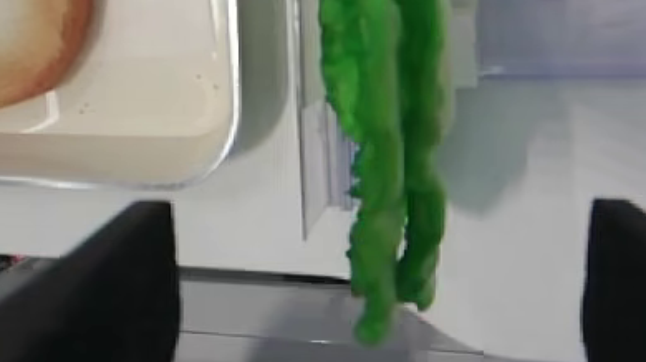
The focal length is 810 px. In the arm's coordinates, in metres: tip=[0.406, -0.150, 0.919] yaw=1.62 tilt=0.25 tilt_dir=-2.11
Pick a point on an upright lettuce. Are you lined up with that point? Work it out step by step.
Upright lettuce: pixel (388, 55)
Going straight down, the gripper lands at: (406, 197)
Error right in the image ≈ -0.004 m
Error up in the image ≈ 0.026 m
Image right, in the arm's axes = (cos(yaw), sin(yaw)) = (cos(1.62), sin(1.62)) = (-0.049, 0.999)
Image up, in the arm's axes = (-sin(yaw), cos(yaw)) = (-0.999, -0.049)
Move = error right × image right + error up × image up = -0.004 × (-0.049, 0.999) + 0.026 × (-0.999, -0.049) = (-0.026, -0.005) m
New position = tip + move = (0.406, -0.150) + (-0.026, -0.005) = (0.380, -0.155) m
Distance to move = √((-0.026)² + (-0.005)²) = 0.026 m
Lined up (within 0.02 m)? 0.026 ≥ 0.02, so no
